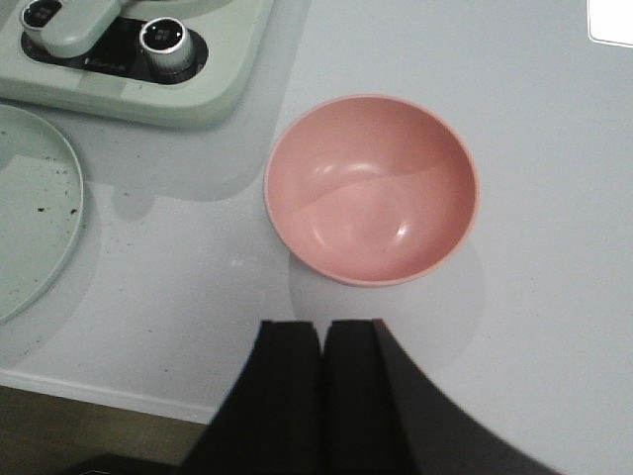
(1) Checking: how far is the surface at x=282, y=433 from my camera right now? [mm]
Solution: about 73 mm
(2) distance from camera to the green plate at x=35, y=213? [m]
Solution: about 0.364 m
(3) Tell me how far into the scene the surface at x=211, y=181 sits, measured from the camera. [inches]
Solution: about 14.9 in
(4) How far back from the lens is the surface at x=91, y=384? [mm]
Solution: about 322 mm
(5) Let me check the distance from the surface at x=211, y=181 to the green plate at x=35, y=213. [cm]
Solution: about 13.0 cm
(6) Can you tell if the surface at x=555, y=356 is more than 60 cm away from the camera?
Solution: no
